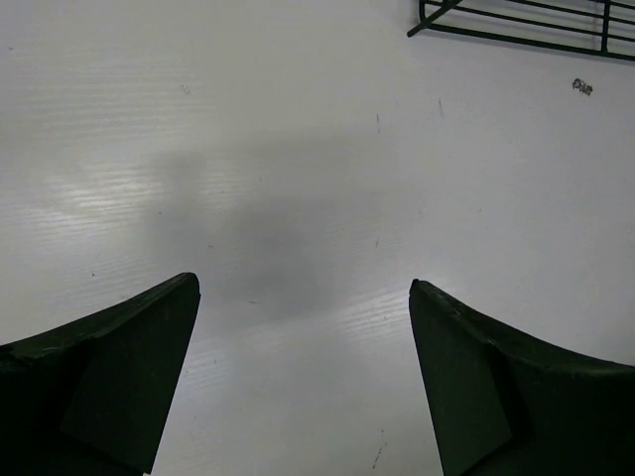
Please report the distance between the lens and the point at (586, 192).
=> Close to 41.7 cm.
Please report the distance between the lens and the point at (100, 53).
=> Close to 25.8 cm.
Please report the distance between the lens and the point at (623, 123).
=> Close to 42.2 cm.
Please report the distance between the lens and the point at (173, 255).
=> Close to 28.9 cm.
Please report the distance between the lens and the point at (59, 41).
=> Close to 25.0 cm.
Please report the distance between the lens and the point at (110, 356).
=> Close to 8.9 cm.
